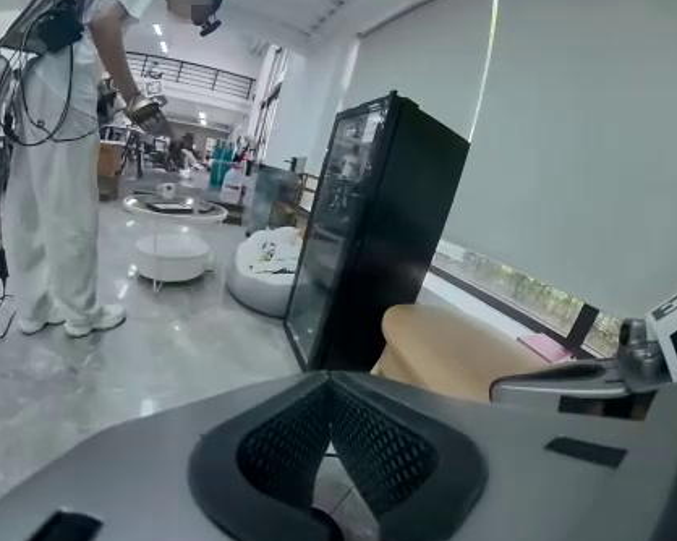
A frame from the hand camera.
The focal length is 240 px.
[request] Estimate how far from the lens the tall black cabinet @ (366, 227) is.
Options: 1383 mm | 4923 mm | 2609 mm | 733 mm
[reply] 733 mm
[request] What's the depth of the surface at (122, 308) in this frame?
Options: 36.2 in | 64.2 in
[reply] 36.2 in
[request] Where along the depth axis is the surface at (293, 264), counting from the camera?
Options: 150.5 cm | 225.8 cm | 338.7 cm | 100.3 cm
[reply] 150.5 cm
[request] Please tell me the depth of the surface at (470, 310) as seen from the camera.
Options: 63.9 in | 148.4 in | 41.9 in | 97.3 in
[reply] 41.9 in
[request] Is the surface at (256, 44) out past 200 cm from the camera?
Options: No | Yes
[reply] Yes
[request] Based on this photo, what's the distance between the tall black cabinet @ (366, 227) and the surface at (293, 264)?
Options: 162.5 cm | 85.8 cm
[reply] 85.8 cm
